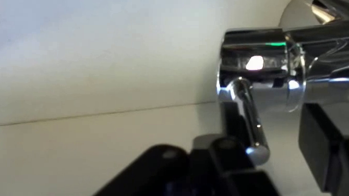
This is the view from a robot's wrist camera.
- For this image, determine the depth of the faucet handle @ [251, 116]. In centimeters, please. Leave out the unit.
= 17.1
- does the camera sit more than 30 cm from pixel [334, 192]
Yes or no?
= No
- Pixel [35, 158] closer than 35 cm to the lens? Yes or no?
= Yes
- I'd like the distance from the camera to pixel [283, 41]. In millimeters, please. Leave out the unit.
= 200
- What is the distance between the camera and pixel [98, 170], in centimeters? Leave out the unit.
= 21.9
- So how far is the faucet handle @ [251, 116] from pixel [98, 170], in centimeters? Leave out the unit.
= 9.6
